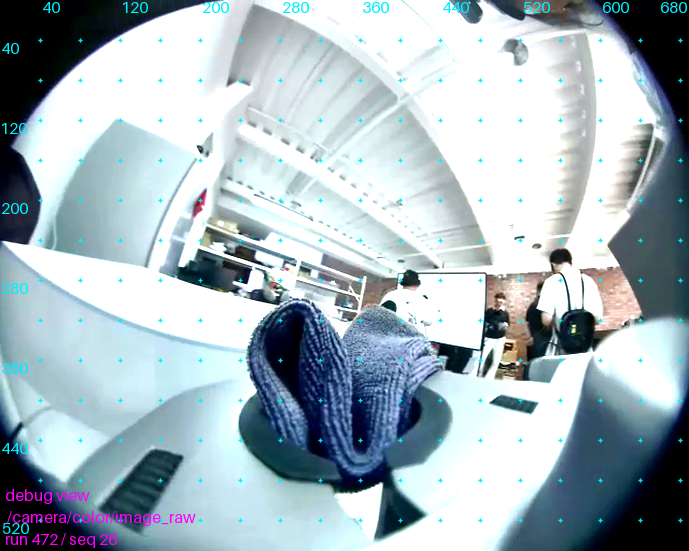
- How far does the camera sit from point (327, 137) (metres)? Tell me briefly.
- It's 1.67 meters away.
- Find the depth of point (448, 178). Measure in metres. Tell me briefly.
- 1.84 meters.
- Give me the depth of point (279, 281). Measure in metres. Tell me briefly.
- The camera is 1.70 meters from point (279, 281).
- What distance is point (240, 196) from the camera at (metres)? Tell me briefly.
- 3.01 meters.
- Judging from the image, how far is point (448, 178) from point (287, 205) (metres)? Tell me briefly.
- Roughly 3.13 meters in a straight line.
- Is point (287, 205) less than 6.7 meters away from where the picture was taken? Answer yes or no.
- Yes.
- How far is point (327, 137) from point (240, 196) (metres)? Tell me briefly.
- Looks like 2.44 meters.
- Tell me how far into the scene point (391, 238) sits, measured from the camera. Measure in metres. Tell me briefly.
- It's about 4.00 meters away.
